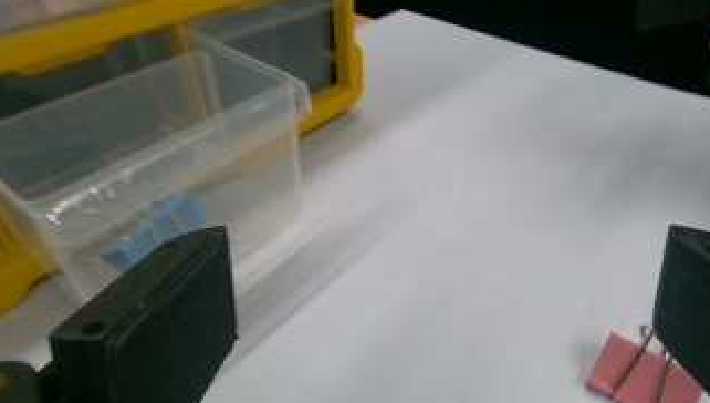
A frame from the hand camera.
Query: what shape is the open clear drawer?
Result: It's a rectangular box with an open top.
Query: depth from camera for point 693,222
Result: approx. 0.291 meters
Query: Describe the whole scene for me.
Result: A clear plastic drawer is pulled out of a yellow-framed organizer on the left, with something blue inside it. A pink binder clip lies on the white surface at the lower right. Two dark gripper fingers show at the left and right, and the background at the top right is black.
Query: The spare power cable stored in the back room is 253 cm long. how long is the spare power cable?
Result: 253 cm
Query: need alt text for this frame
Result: Gripper view of a white tabletop with a pink binder clip and an open clear drawer in a yellow organizer.
